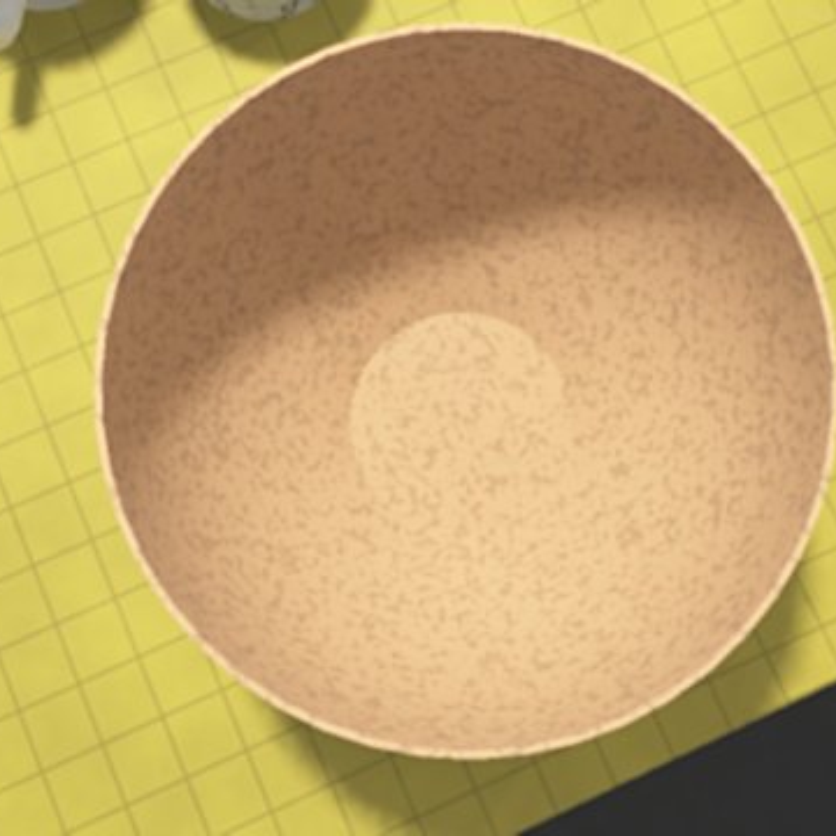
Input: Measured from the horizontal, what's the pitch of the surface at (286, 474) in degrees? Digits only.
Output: 47
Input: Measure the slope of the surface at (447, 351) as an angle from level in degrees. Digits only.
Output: 0
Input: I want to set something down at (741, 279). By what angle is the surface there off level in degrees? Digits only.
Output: 76
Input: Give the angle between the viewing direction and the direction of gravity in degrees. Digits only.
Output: 7
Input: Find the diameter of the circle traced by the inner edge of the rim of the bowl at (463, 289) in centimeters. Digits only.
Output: 19.8
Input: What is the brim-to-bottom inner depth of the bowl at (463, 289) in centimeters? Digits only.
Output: 10.7
